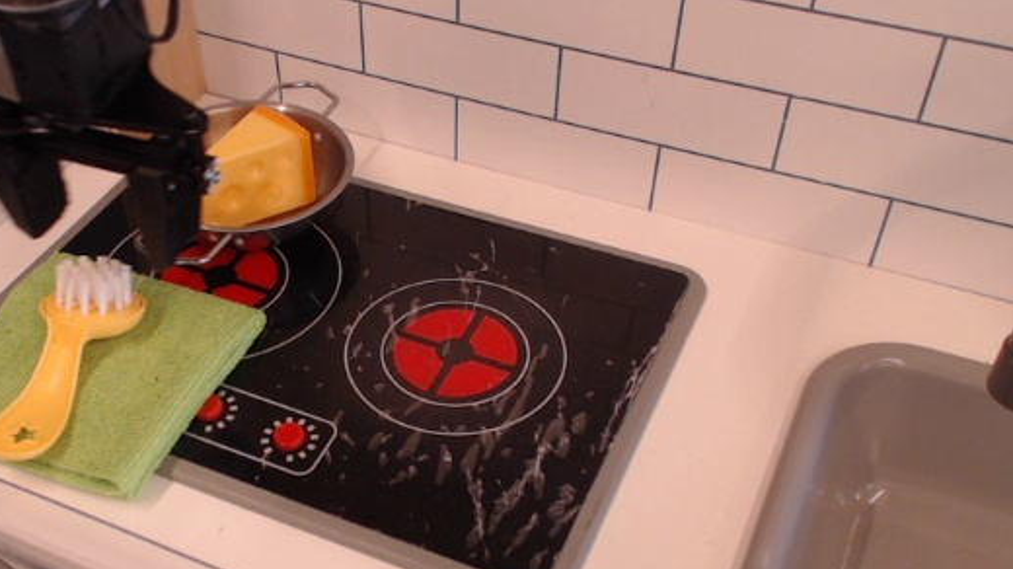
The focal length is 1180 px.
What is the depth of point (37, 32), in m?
0.38
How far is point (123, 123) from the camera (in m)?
0.40
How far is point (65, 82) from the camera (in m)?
0.39
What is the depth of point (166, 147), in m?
0.41
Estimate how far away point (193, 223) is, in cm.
45.2
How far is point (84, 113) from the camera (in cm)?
40.0
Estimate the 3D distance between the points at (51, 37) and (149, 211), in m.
0.07
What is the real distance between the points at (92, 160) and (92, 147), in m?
0.006
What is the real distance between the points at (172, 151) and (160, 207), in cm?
2.1
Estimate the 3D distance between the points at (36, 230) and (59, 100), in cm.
7.6
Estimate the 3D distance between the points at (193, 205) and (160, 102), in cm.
4.9
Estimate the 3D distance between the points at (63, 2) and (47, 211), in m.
0.12
